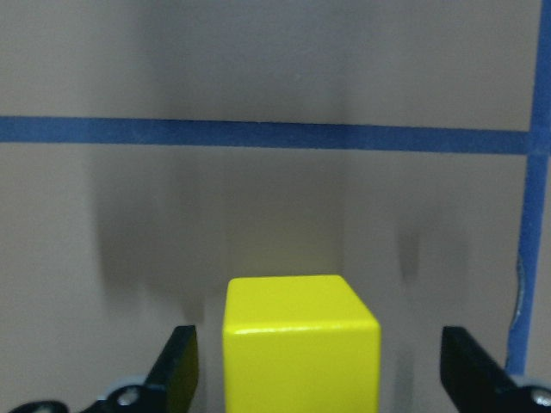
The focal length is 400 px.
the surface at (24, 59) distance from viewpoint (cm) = 15.8
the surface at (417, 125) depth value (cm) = 17.6
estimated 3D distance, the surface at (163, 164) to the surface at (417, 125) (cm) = 11.1
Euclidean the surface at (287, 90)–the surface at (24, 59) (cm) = 10.5
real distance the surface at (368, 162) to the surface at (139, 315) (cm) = 12.2
